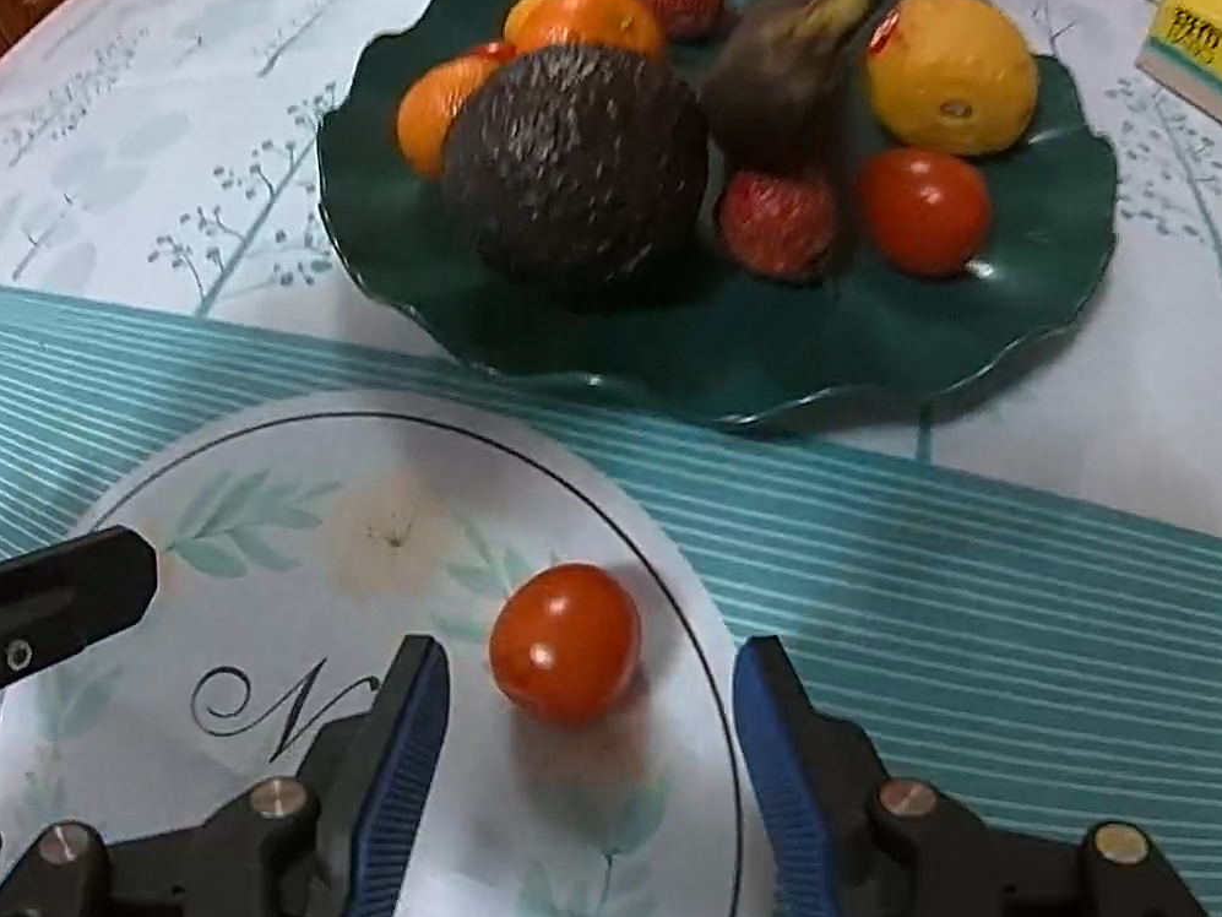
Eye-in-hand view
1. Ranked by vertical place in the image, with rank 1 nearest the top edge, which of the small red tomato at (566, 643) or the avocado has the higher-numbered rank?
the small red tomato
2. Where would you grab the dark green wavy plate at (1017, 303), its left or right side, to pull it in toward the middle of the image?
left
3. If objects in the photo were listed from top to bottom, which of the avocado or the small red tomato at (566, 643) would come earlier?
the avocado
